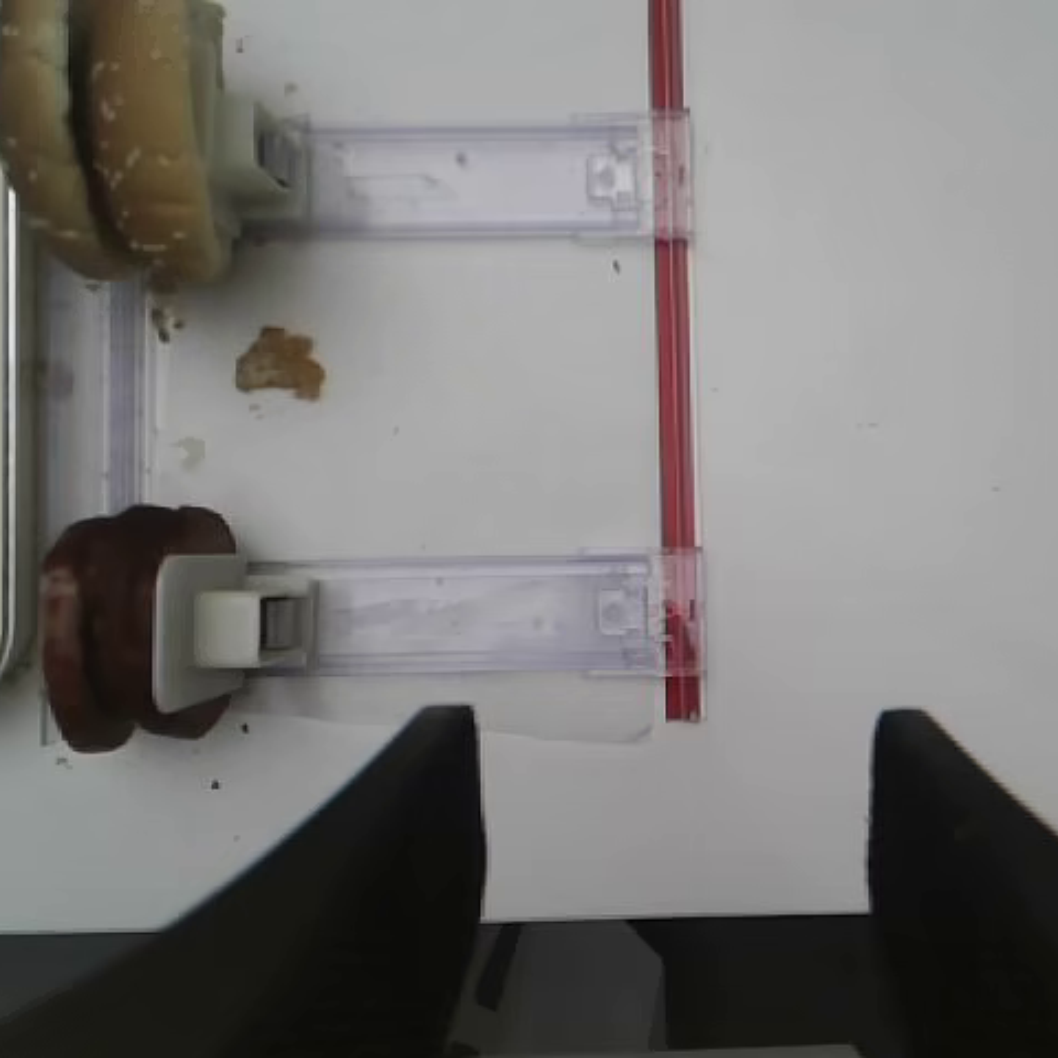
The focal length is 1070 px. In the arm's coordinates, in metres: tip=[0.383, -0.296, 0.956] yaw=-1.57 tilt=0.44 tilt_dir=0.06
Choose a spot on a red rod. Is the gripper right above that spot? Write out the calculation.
Red rod: pixel (668, 439)
Going straight down, the gripper lands at: (689, 620)
Offset right in the image ≈ -0.006 m
Offset up in the image ≈ 0.055 m
Image right, in the arm's axes = (cos(yaw), sin(yaw)) = (cos(-1.57), sin(-1.57)) = (0.001, -1.000)
Image up, in the arm's axes = (-sin(yaw), cos(yaw)) = (1.000, 0.001)
Move = offset right × image right + offset up × image up = -0.006 × (0.001, -1.000) + 0.055 × (1.000, 0.001) = (0.055, 0.006) m
Goal = tip + move = (0.383, -0.296) + (0.055, 0.006) = (0.438, -0.290) m
Length of the move = √(0.055² + 0.006²) = 0.055 m
Lined up (within 0.02 m)? 0.055 ≥ 0.02, so no
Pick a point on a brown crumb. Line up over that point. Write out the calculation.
Brown crumb: pixel (278, 362)
Going straight down, the gripper lands at: (689, 620)
Offset right in the image ≈ -0.124 m
Offset up in the image ≈ 0.077 m
Image right, in the arm's axes = (cos(yaw), sin(yaw)) = (cos(-1.57), sin(-1.57)) = (0.001, -1.000)
Image up, in the arm's axes = (-sin(yaw), cos(yaw)) = (1.000, 0.001)
Move = offset right × image right + offset up × image up = -0.124 × (0.001, -1.000) + 0.077 × (1.000, 0.001) = (0.077, 0.124) m
Goal = tip + move = (0.383, -0.296) + (0.077, 0.124) = (0.460, -0.172) m
Length of the move = √(0.077² + 0.124²) = 0.146 m
Already lined up (within 0.02 m)? 0.146 ≥ 0.02, so no
